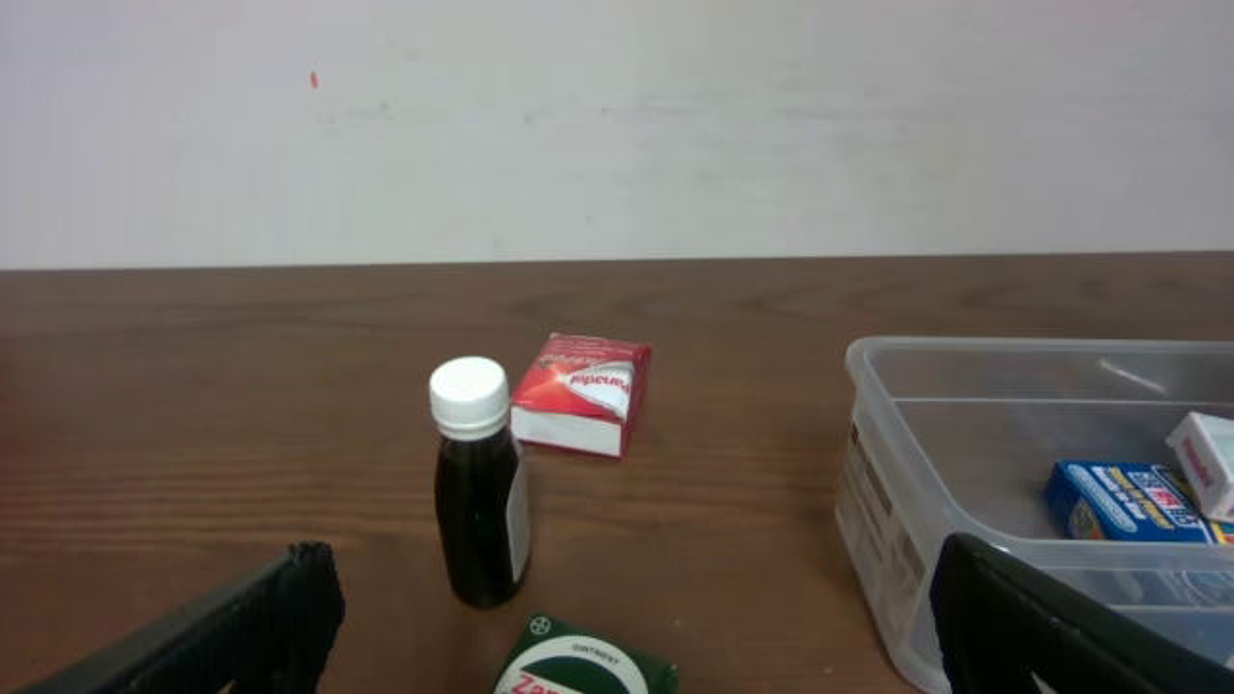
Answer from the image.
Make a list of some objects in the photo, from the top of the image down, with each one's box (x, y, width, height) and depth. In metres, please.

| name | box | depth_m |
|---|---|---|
| red and white box | [511, 334, 141, 123] | 0.368 |
| clear plastic bin | [837, 337, 397, 355] | 0.327 |
| dark bottle with white cap | [430, 357, 100, 250] | 0.249 |
| blue and yellow box | [1045, 461, 189, 83] | 0.298 |

